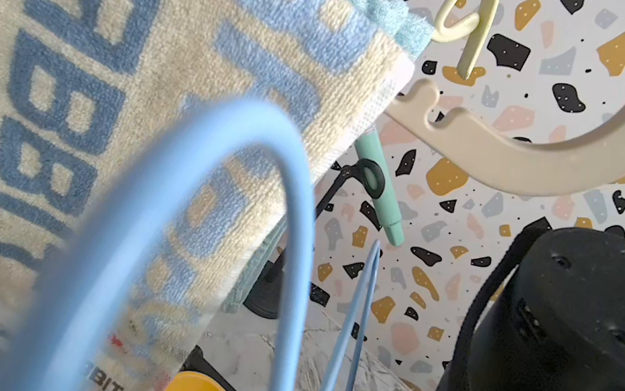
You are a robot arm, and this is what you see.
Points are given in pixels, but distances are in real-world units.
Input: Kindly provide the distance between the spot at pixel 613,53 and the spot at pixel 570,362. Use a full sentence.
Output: The estimated distance from the spot at pixel 570,362 to the spot at pixel 613,53 is 23 inches.
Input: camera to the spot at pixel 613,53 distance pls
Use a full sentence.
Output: From the viewpoint of this photo, the spot at pixel 613,53 is 24 inches away.
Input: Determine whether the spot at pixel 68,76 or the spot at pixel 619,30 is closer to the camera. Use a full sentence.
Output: When the spot at pixel 68,76 and the spot at pixel 619,30 are compared by distance to the camera, the closer is the spot at pixel 68,76.
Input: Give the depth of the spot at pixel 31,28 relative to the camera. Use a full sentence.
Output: Measured from the camera, the spot at pixel 31,28 is 6 inches away.
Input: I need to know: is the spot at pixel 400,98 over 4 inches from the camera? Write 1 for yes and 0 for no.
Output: 1
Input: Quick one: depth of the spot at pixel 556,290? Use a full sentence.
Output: The distance from the camera to the spot at pixel 556,290 is 6 inches.
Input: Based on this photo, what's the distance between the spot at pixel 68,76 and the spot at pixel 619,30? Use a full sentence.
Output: The distance separating the spot at pixel 68,76 and the spot at pixel 619,30 is roughly 26 inches.
